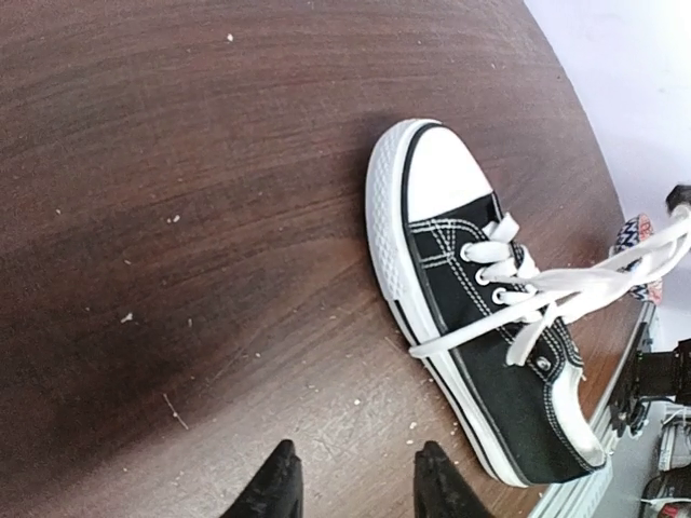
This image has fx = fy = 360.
Q: Looking at this frame, should the TCP go left to align with the shoe @ [478, 313]? (yes/no)
A: No.
